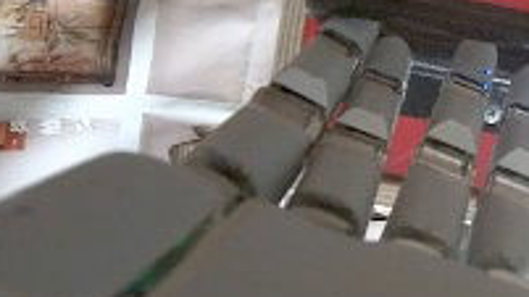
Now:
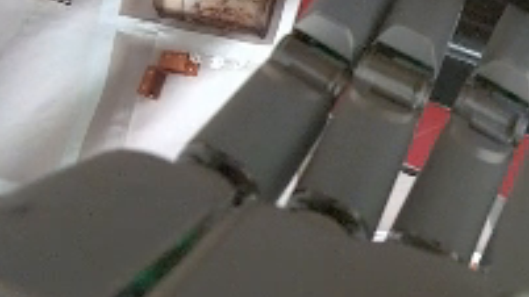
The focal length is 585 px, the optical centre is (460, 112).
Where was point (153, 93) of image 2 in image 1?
out of view
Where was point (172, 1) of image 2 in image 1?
out of view
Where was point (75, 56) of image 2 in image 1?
out of view
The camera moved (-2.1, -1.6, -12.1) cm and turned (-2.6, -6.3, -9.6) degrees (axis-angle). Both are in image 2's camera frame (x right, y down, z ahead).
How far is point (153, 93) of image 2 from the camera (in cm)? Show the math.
In image 1: out of view, so can't triangulate
Depth ≈ 69.3 cm
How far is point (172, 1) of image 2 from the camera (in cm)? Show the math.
In image 1: out of view, so can't triangulate
Depth ≈ 69.3 cm
